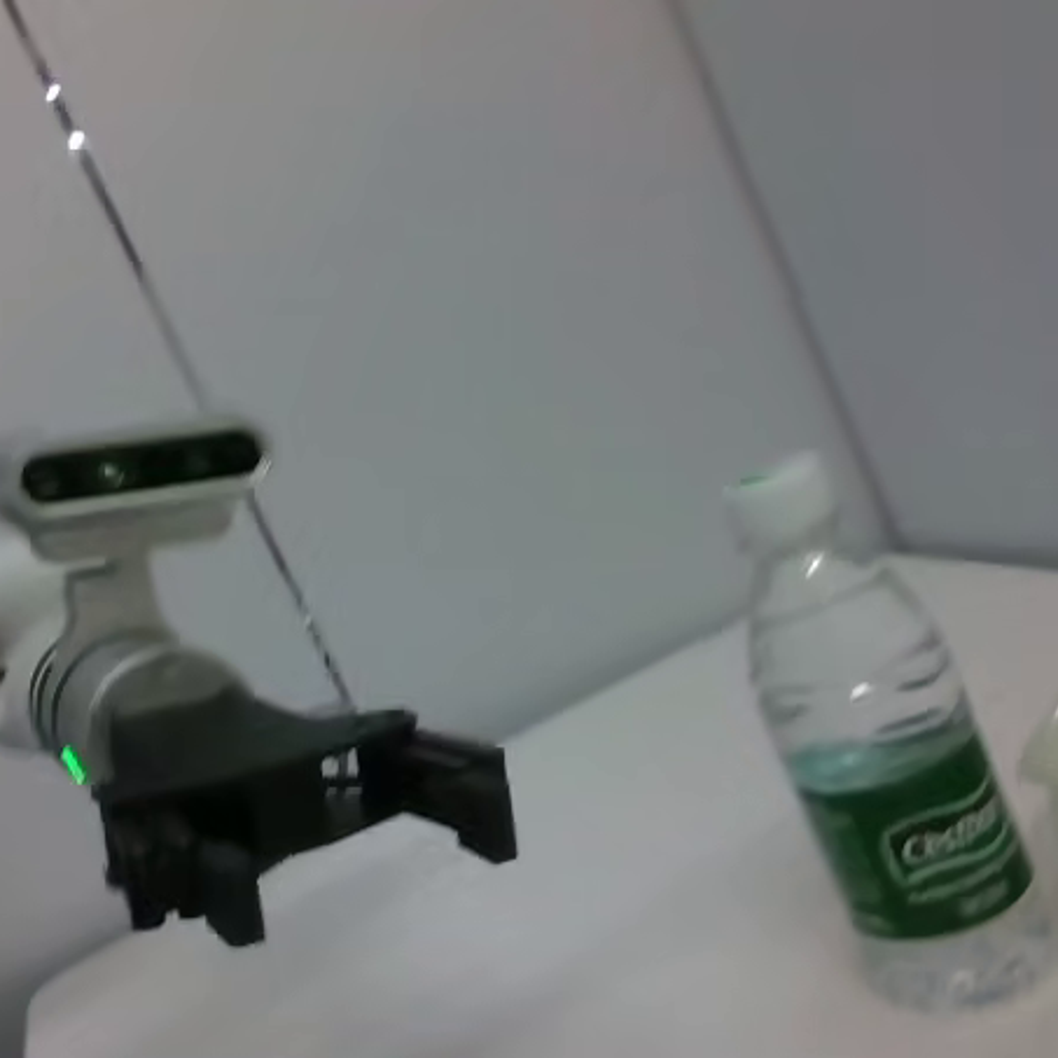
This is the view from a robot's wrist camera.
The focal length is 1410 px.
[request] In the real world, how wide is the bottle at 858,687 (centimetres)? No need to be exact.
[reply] 6 centimetres
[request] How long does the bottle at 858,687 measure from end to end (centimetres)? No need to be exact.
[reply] 17 centimetres
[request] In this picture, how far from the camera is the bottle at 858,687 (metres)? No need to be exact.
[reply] 0.42 metres
